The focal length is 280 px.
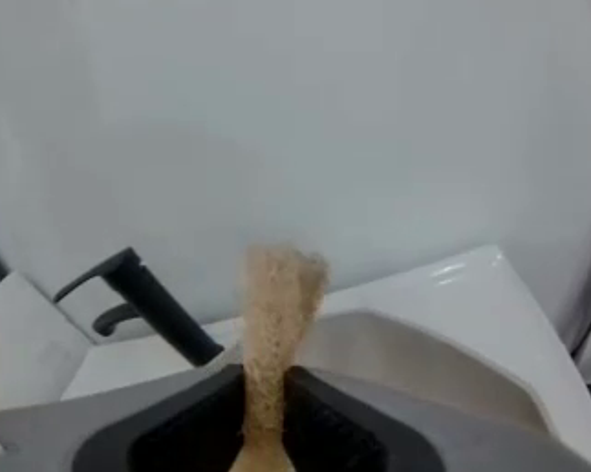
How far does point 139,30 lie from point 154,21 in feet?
0.06

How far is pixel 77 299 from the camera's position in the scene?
1.407 feet

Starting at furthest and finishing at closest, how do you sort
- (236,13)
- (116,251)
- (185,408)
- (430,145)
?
1. (116,251)
2. (430,145)
3. (236,13)
4. (185,408)

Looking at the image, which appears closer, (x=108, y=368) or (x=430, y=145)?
(x=430, y=145)

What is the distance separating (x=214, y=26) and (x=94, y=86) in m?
0.15

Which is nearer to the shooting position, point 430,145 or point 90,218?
point 430,145

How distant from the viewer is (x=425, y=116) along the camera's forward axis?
0.22m

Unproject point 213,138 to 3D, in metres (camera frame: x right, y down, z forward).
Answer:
(-0.079, -0.096, 0.252)

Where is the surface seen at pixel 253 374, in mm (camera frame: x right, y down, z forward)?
(-15, 52, 97)

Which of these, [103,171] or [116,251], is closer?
[103,171]

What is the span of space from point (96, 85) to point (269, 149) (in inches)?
8.02

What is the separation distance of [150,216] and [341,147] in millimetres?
236

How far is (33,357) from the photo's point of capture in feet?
1.25

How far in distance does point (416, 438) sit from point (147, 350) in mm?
463

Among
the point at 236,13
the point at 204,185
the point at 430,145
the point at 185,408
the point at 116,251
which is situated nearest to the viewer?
the point at 185,408

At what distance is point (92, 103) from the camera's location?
0.782ft

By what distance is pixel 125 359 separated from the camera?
0.41 metres

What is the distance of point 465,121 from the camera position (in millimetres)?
215

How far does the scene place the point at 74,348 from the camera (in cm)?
46.0

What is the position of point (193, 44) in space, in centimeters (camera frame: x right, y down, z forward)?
(-8.9, -17.1, 20.6)

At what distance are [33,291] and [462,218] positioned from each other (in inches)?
29.28

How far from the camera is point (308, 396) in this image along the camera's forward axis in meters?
0.09

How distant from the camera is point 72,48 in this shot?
0.673ft
